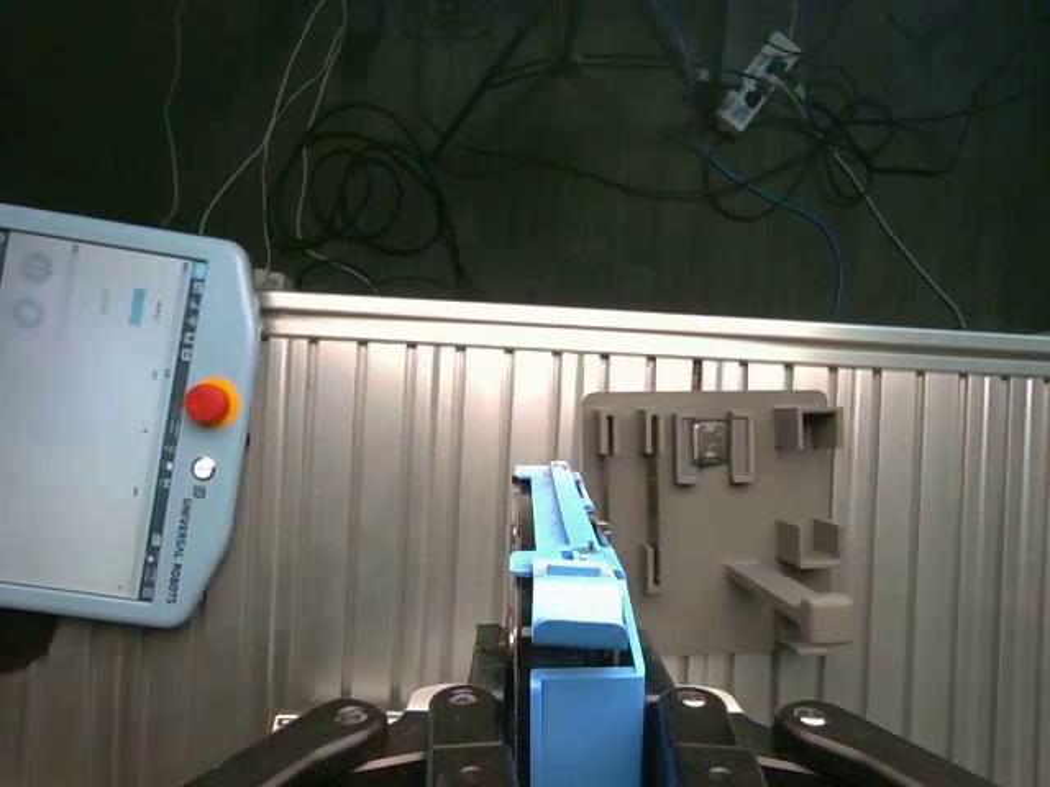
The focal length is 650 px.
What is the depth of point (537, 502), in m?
0.167
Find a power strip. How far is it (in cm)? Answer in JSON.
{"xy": [778, 56], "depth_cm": 138.6}
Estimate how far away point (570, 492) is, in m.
0.169
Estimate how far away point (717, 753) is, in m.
0.094
